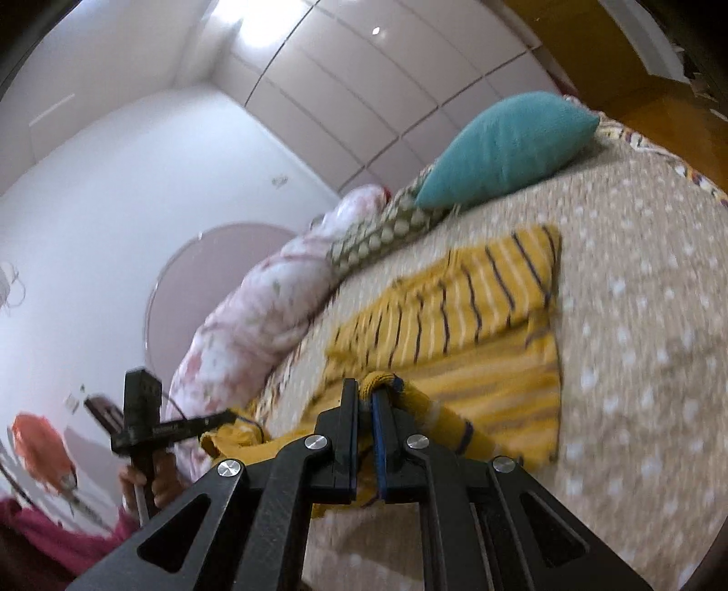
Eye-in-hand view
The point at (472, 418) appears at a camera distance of 0.22 meters.
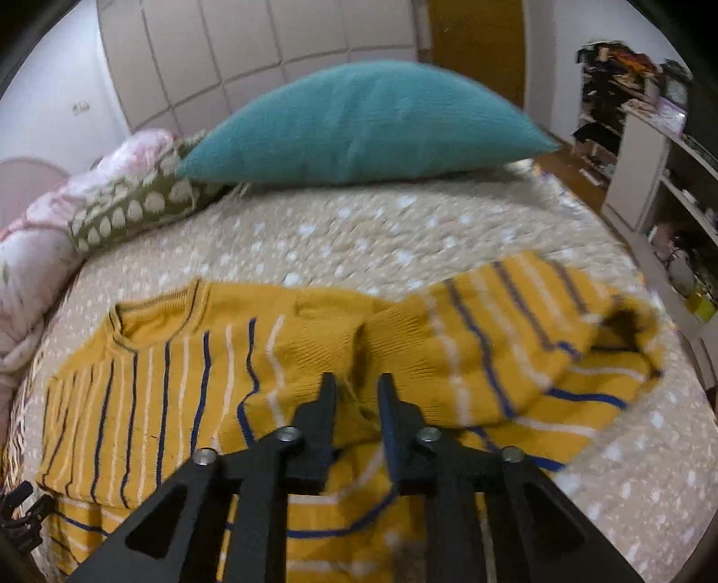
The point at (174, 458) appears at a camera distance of 0.13 meters.
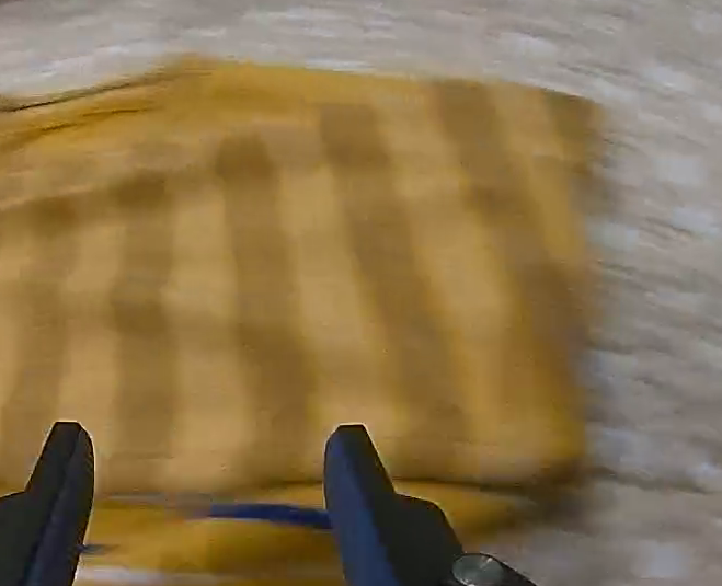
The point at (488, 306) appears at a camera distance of 0.19 meters.
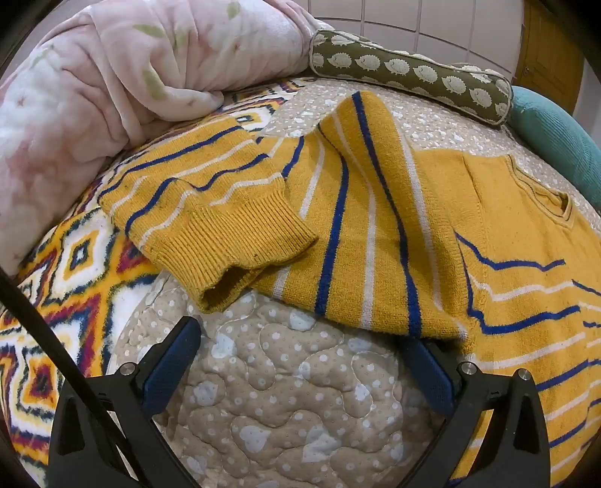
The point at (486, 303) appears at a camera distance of 0.09 meters.
